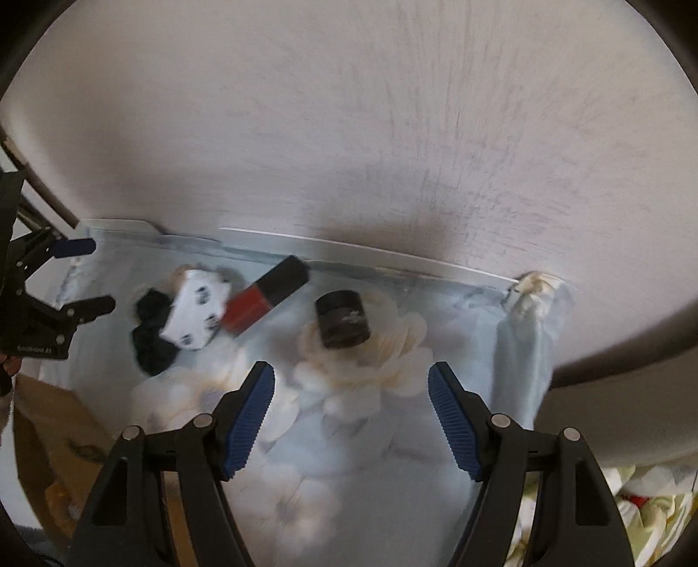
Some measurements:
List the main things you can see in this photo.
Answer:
There are black gripper jaws, a flower-printed covering, a small cylindrical object, a red and black block-like object, a white item with dark spots, a dark bundled item, a cardboard box and a pale wall.
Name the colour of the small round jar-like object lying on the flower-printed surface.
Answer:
It is black.
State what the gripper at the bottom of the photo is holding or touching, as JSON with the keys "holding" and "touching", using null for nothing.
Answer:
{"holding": null, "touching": null}
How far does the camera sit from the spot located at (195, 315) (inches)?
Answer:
approx. 7.1 in
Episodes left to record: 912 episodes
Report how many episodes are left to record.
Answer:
There are 912 episodes left to record.
